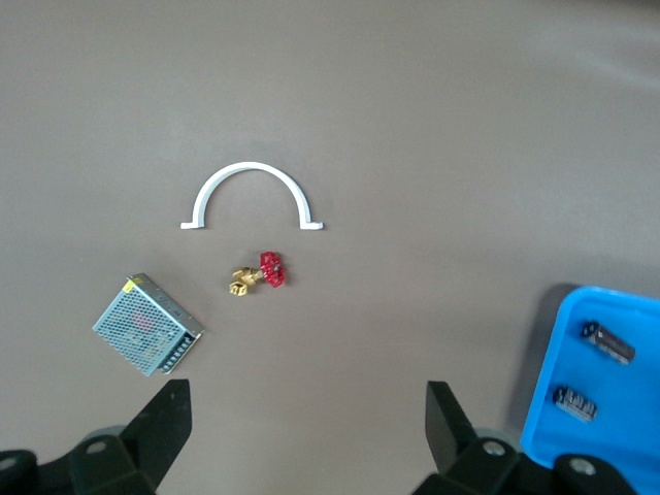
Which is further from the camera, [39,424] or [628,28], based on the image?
[39,424]

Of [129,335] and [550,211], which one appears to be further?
[129,335]

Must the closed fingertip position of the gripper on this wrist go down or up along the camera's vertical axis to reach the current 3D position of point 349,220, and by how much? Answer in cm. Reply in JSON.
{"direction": "up", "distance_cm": 10.7}

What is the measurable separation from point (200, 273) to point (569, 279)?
52.2 cm

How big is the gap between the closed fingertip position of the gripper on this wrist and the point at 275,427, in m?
0.498

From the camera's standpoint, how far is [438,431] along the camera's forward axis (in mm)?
133

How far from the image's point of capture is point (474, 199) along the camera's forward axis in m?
0.540

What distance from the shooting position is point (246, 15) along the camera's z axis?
1.783 feet

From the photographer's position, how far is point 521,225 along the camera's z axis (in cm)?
53.8

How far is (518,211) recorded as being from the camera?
0.536 m

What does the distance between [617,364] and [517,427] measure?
16.1cm

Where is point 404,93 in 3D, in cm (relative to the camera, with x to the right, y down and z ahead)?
(9.6, -21.3, 53.4)

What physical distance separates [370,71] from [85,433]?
0.715m

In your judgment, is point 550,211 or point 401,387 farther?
point 401,387

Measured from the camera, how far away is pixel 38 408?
650 mm

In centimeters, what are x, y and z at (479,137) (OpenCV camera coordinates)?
(19.4, -15.2, 53.0)

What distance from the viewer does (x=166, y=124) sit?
1.877 feet

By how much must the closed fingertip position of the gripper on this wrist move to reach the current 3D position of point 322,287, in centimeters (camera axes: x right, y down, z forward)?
(-0.6, -1.1, 41.3)

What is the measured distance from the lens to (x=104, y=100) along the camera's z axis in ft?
1.895

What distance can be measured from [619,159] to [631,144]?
0.023m

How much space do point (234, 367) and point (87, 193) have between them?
0.344m

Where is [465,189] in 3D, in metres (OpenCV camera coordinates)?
(0.179, -0.085, 0.540)

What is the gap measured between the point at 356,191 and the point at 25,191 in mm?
506

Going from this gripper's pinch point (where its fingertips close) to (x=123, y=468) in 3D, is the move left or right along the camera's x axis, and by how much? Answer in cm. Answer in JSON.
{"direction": "left", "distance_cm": 3.9}

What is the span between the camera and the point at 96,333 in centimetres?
62.5
